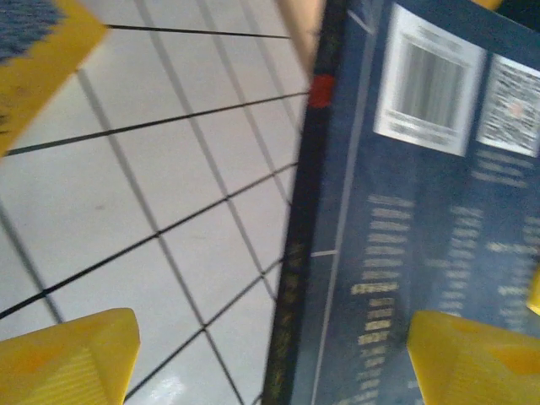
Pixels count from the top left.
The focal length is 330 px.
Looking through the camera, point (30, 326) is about 0.221 m away.
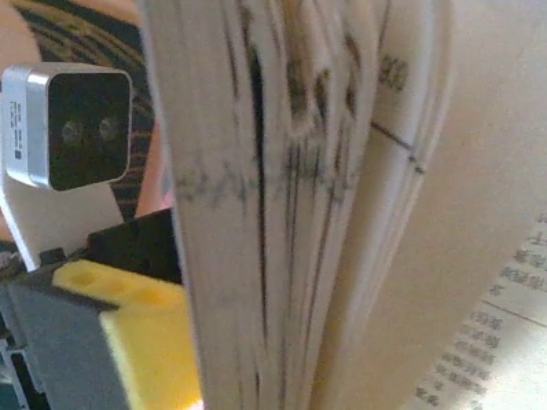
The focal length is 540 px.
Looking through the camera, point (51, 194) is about 0.210 m away.
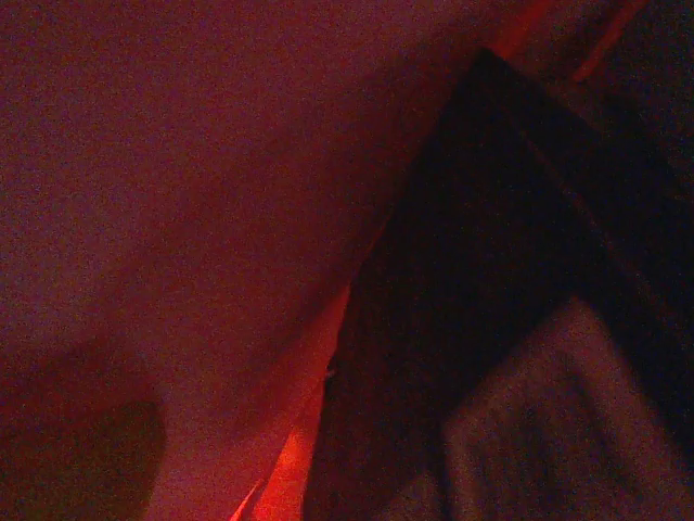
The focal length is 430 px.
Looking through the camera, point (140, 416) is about 0.088 m away.
